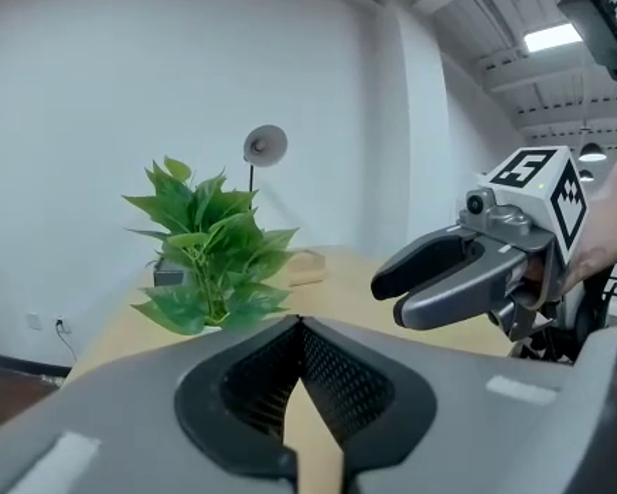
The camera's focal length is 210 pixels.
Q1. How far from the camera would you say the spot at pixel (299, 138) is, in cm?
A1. 102.4 centimetres

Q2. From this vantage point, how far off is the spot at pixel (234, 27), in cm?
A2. 71.5 centimetres

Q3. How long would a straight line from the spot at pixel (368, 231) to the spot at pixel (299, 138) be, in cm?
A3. 72.8 centimetres

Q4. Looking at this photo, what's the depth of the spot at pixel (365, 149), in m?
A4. 1.238 metres

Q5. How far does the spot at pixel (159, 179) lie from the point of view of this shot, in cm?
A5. 22.6 centimetres

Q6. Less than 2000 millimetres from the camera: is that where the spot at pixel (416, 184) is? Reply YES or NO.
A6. YES

